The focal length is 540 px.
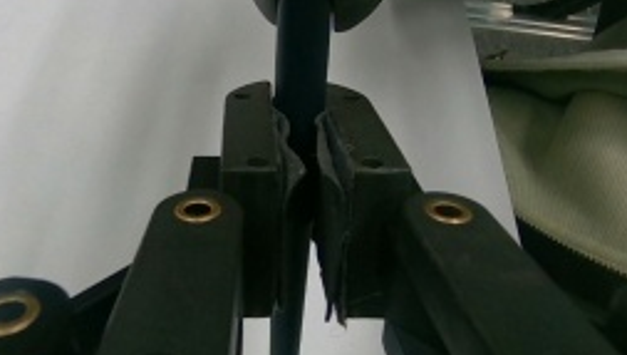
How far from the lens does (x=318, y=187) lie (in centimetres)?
9.6

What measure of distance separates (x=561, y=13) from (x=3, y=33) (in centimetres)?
109.0

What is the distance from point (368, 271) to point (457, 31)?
0.727 ft

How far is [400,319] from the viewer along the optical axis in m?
0.082

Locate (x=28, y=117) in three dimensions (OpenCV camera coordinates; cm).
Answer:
(-12.1, -2.5, 21.4)

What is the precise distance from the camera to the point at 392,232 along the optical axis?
81 millimetres

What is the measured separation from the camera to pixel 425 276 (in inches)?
2.67

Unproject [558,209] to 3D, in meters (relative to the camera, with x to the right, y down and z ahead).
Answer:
(0.116, 0.015, 0.271)

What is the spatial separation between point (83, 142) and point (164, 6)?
0.092 metres

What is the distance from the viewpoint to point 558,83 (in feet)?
1.044

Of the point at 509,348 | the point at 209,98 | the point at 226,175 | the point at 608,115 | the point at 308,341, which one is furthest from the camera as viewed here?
the point at 608,115

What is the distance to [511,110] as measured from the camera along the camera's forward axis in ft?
1.129

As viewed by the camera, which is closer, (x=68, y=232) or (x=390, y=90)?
(x=68, y=232)

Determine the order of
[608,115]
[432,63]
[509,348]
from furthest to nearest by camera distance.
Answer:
[608,115], [432,63], [509,348]

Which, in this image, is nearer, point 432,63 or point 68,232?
point 68,232

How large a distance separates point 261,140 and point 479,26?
3.518 ft

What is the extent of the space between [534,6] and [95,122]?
1.101 metres

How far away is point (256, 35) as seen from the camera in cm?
25.9

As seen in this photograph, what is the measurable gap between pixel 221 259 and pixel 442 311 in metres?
0.026

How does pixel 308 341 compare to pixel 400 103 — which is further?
pixel 400 103

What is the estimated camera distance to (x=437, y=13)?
0.284 m

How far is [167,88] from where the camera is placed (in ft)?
0.763

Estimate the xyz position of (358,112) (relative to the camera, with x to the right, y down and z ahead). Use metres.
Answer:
(0.008, -0.012, 0.099)
